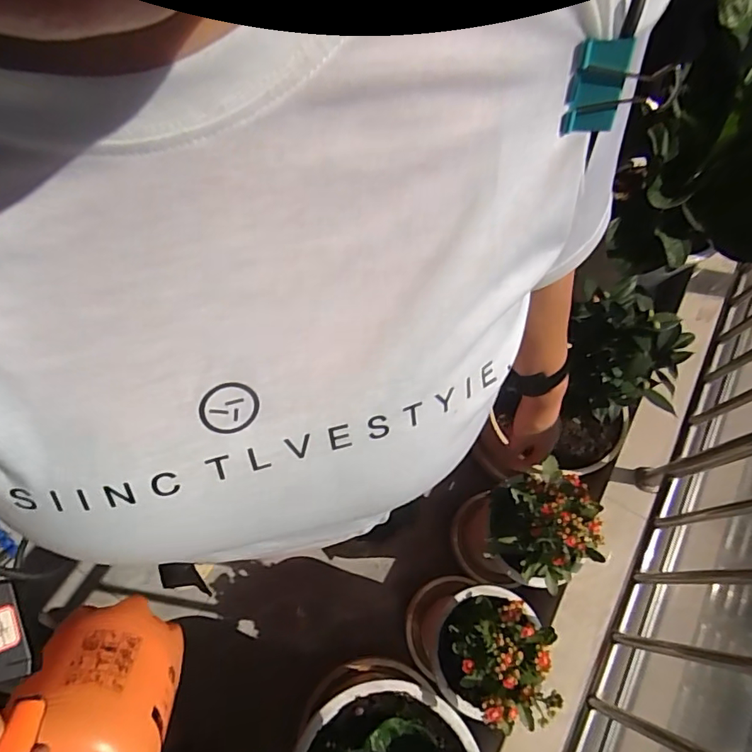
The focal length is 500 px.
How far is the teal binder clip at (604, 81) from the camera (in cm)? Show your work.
Edge pixels: (613, 39), (591, 134)
Real size: about 3.9 cm
Size in pixels = sqrt((613 - 591)^2 + (134 - 39)^2) = 98 px
Distance from the camera = focal length * real size / size in pixels = 500 * 3.9 / 98 = 19.9 cm
